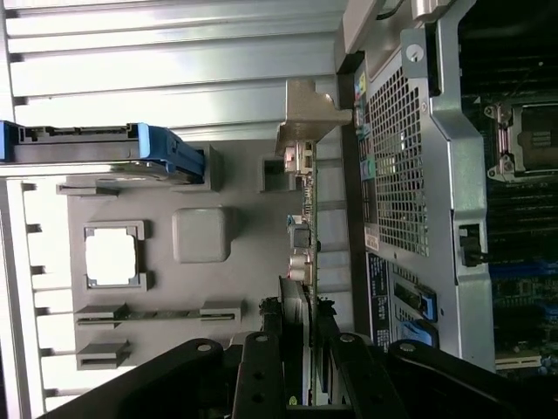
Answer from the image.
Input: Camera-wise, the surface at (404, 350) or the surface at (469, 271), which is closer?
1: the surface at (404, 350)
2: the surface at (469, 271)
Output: 1
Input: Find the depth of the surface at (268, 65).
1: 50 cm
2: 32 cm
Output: 2
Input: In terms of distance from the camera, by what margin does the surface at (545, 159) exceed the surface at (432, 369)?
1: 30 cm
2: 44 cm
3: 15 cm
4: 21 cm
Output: 4
